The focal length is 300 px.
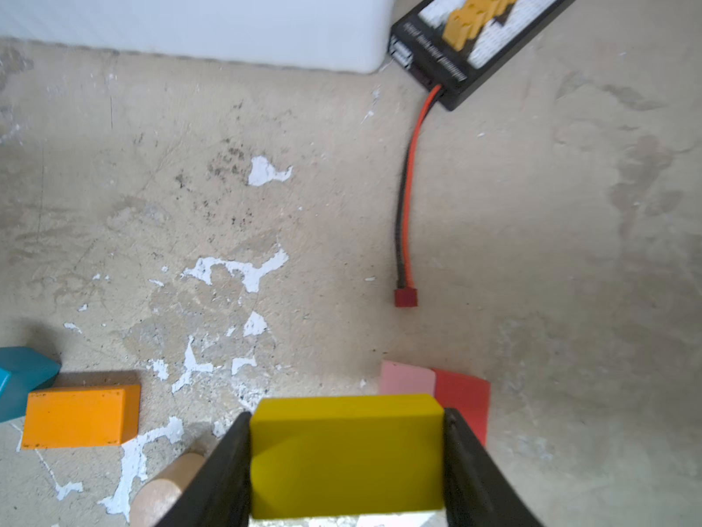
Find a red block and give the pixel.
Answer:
(463, 401)

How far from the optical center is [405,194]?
194mm

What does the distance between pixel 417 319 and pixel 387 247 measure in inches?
1.85

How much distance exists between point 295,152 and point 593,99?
214mm

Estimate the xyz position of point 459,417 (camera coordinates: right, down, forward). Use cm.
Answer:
(3.2, 4.2, 8.8)

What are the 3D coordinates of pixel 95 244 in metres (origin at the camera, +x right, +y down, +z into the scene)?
(-0.174, -0.012, 0.196)

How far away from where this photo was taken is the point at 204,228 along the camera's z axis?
198 mm

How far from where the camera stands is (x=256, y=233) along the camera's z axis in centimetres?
19.7

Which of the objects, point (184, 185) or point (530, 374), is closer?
point (530, 374)

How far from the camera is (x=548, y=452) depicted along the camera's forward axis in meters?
0.173

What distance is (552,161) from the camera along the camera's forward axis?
20.6 centimetres

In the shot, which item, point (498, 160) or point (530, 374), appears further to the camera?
point (498, 160)

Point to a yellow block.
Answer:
(345, 460)

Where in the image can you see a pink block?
(406,378)

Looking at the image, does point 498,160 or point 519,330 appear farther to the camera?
point 498,160

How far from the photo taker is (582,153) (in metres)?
0.207

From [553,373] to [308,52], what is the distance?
24.6 centimetres

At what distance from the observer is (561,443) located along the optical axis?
0.174 metres

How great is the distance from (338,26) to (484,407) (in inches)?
8.69

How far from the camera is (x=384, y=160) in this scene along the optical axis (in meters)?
0.207
